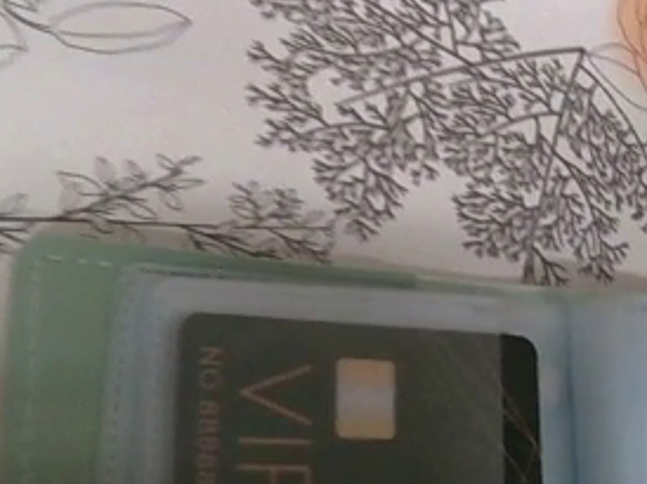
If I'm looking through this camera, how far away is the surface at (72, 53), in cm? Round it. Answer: 14 cm
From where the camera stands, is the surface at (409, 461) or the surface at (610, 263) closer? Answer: The surface at (409, 461)
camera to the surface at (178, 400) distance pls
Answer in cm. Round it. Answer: 12 cm
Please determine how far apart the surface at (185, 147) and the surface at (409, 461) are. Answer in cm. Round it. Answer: 6 cm
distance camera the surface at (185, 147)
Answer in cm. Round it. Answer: 14 cm
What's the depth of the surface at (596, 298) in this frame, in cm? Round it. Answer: 15 cm
